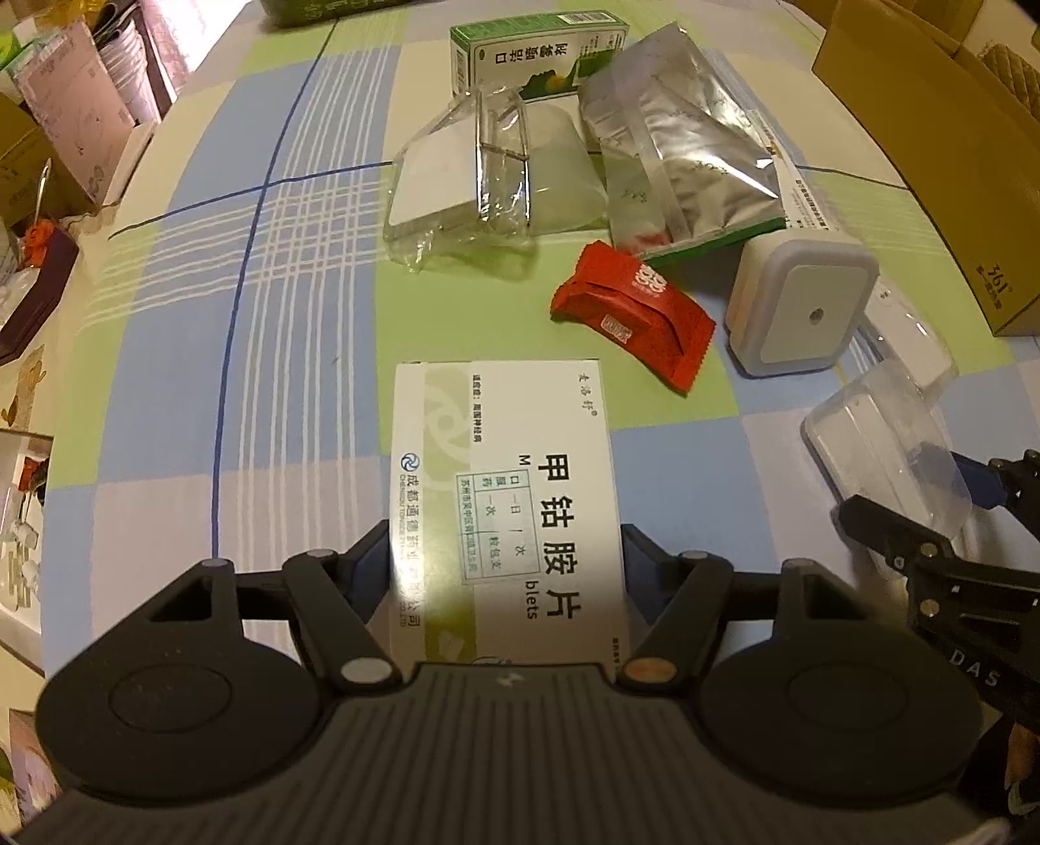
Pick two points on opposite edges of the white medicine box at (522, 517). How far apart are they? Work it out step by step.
Real size ≈ 6.8 cm
Edge pixels: (390, 517), (617, 518)
Size in the image = √((617 - 390)² + (518 - 517)²) = 227 px
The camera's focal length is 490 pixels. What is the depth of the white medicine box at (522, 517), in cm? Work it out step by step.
Distance = focal length · real size / size in the image = 490 · 6.8 / 227 = 14.7 cm
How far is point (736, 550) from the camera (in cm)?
16.8
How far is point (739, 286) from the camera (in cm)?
18.2
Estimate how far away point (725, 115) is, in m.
0.20
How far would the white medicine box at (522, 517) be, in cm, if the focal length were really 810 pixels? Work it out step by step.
Distance = focal length · real size / size in the image = 810 · 6.8 / 227 = 24.3 cm
